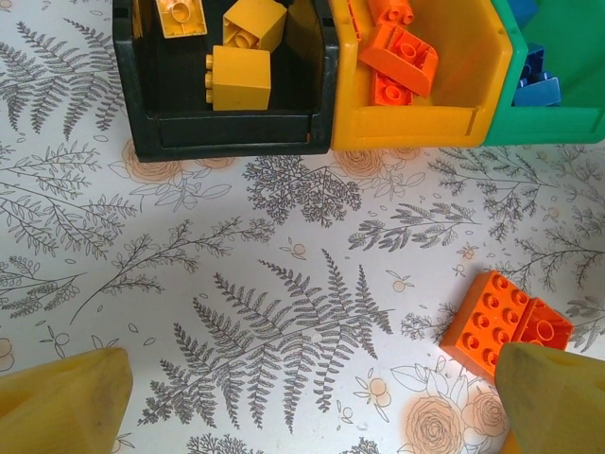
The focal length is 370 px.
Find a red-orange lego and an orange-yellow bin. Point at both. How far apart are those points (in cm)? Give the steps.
Red-orange lego: pixel (398, 54), depth ≈ 27.7 cm
Orange-yellow bin: pixel (467, 35), depth ≈ 26.5 cm
Gap in the image plane ≈ 4.8 cm
Depth gap = 27.7 - 26.5 = 1.2 cm
Total distance = sqrt(gap in the image plane^2 + depth gap^2) = sqrt(4.8^2 + 1.2^2) = 4.9 cm
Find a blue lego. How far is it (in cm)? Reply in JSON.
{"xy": [539, 90], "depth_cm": 27.8}
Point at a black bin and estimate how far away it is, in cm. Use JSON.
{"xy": [175, 125], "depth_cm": 21.2}
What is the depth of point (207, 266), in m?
0.231
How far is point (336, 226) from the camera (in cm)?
25.9
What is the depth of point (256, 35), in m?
0.257
